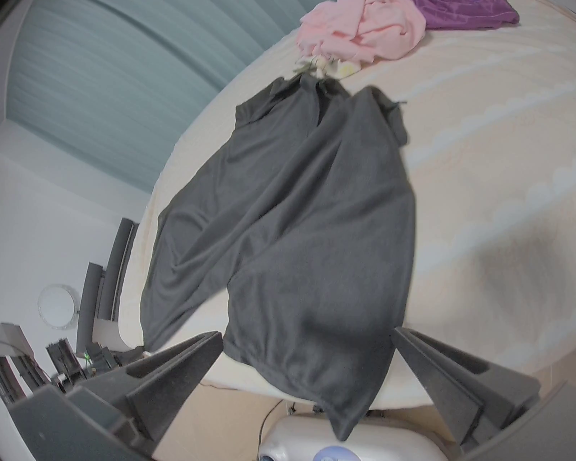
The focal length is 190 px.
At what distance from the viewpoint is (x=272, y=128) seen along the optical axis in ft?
0.890

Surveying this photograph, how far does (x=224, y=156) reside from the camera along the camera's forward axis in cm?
34.9

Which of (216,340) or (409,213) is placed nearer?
(216,340)

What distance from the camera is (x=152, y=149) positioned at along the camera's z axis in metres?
1.679

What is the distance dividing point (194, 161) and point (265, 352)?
0.592 meters

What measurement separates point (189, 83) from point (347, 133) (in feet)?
5.677

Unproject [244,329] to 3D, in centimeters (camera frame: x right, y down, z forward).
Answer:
(-4.0, 8.9, 15.4)

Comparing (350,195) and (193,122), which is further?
(193,122)

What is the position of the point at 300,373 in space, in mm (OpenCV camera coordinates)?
(7, 99, 108)

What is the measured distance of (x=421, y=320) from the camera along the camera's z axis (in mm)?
83

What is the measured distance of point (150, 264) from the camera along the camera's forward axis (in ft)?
1.447

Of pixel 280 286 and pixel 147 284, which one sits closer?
pixel 280 286

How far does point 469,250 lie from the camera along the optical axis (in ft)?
0.255

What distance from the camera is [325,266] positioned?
13.2cm

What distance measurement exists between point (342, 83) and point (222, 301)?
0.324 m

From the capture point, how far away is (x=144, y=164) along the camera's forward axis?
1815 millimetres

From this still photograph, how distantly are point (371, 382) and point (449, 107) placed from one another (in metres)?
0.222

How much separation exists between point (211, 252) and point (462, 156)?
285 mm

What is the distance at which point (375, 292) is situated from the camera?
0.334 ft

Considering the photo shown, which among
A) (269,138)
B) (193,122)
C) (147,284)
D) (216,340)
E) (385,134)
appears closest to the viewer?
(216,340)

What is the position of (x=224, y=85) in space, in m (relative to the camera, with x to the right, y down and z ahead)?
(-0.532, -1.176, 1.263)

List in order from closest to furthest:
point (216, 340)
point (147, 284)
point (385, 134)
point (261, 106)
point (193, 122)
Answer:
point (216, 340), point (385, 134), point (261, 106), point (147, 284), point (193, 122)

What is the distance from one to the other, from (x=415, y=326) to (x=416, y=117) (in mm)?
169
